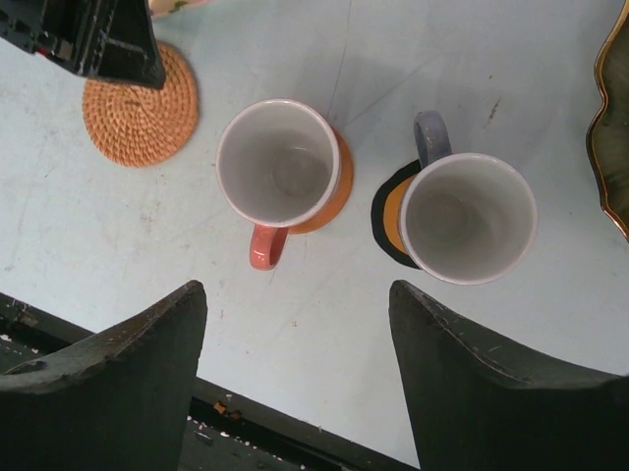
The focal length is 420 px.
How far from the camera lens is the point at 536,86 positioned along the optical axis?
0.30m

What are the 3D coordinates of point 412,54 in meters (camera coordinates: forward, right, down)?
(0.307, 0.070, -0.131)

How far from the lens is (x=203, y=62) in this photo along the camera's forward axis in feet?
1.06

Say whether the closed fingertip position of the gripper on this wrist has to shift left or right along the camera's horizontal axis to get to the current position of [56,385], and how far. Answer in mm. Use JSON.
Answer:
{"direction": "left", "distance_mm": 31}

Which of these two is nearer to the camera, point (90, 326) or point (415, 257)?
point (415, 257)

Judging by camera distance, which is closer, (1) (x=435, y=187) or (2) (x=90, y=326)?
(1) (x=435, y=187)

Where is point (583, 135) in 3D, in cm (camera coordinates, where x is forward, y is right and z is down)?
(29.8, 18.6, -6.9)

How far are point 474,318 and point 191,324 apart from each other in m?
0.24

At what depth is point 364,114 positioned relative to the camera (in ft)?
1.03

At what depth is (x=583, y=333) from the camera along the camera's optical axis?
306 mm

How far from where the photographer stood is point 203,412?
0.34m

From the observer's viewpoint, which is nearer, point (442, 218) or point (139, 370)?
point (139, 370)

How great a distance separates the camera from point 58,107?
0.34 metres

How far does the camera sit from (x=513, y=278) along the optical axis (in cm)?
30.9

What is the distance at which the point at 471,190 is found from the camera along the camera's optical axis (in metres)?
0.27

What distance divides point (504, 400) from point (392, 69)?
0.29 m

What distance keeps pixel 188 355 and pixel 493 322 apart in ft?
0.83

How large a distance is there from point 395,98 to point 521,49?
0.09 meters

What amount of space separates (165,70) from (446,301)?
0.913 feet

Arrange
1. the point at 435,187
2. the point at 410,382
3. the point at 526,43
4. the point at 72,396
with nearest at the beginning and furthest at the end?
the point at 72,396, the point at 410,382, the point at 435,187, the point at 526,43

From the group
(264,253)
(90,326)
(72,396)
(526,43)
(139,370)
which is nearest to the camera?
(72,396)

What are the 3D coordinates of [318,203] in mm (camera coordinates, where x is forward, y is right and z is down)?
(228, 2, -17)

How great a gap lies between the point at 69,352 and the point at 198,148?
0.873 feet

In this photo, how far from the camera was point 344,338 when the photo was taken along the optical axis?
326 millimetres

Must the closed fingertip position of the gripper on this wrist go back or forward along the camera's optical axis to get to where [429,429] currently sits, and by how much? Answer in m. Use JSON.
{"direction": "back", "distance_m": 0.046}

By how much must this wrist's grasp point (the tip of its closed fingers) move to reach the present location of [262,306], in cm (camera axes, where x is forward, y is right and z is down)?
(18.2, -3.4, 3.8)

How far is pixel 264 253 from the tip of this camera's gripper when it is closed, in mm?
104
